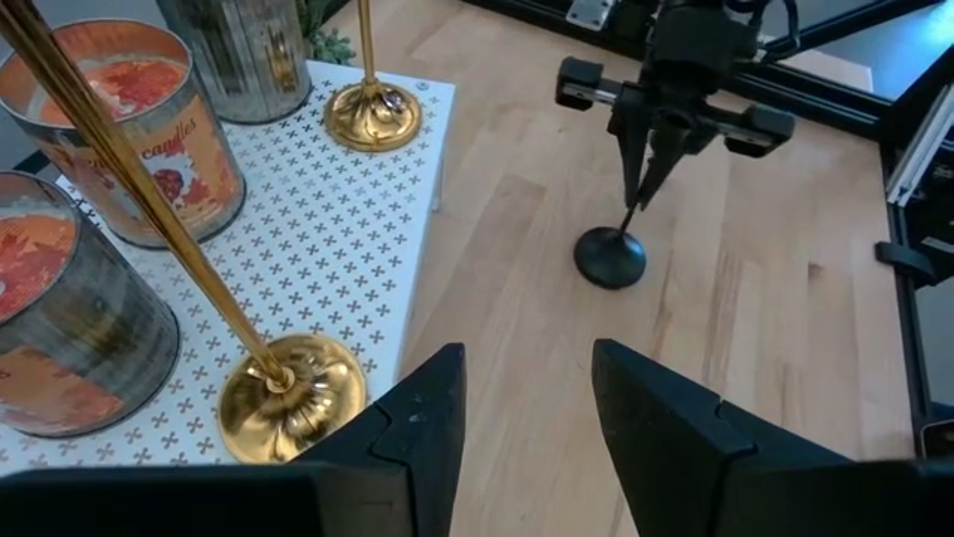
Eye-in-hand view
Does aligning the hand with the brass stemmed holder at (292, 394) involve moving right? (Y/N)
N
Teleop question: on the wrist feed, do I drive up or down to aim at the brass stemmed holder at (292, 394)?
down
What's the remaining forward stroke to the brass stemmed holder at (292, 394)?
9 centimetres
